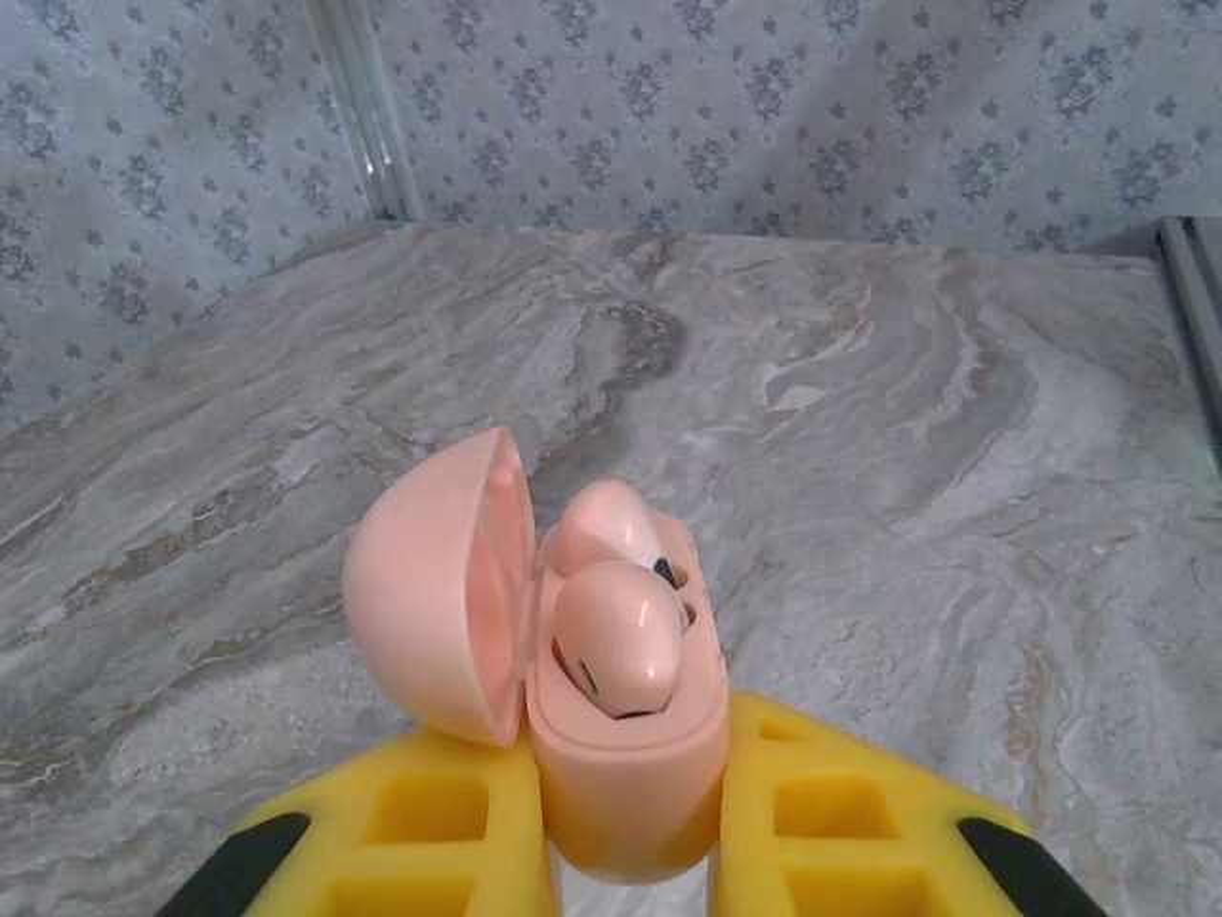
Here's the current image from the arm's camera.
Measured across, the seated earbud at <617, 631> comes to 13 mm.
The depth of the lid is 69 mm.
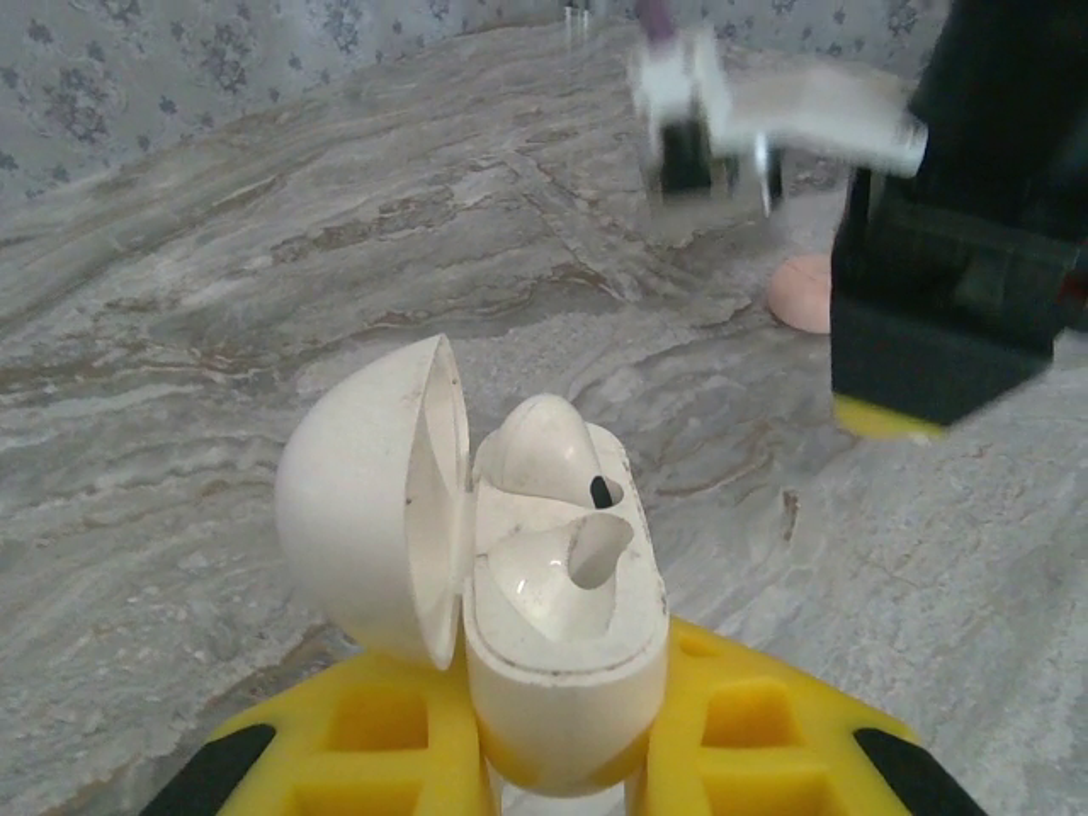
Measured across, the clamped charging case at <522, 544> comes to 46 mm.
The depth of the clamped charging case at <522, 544> is 71 mm.
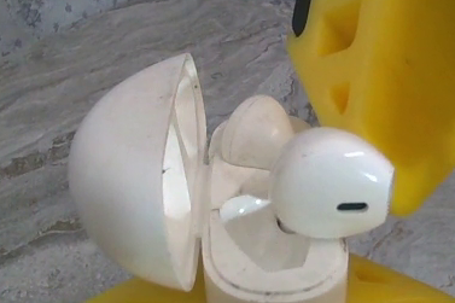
Measured across, the lid comes to 20 mm.
The depth of the lid is 58 mm.
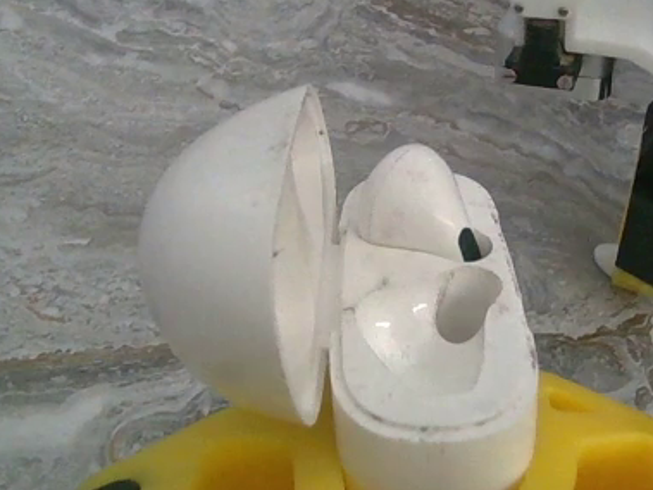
Measured across, the open-lidded case comes to 46 mm.
The depth of the open-lidded case is 72 mm.
